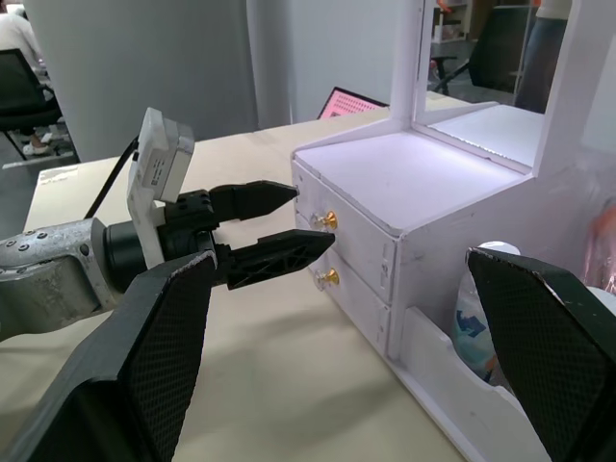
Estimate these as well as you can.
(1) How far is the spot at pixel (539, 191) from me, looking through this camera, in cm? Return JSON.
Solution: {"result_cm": 23.7}
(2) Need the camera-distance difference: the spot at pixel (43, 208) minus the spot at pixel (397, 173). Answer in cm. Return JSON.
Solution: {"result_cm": 24.0}
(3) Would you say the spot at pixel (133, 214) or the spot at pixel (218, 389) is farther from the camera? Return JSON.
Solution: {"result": "spot at pixel (218, 389)"}
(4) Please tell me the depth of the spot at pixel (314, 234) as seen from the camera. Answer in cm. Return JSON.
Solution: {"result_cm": 26.3}
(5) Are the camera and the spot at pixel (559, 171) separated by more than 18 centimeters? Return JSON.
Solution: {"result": true}
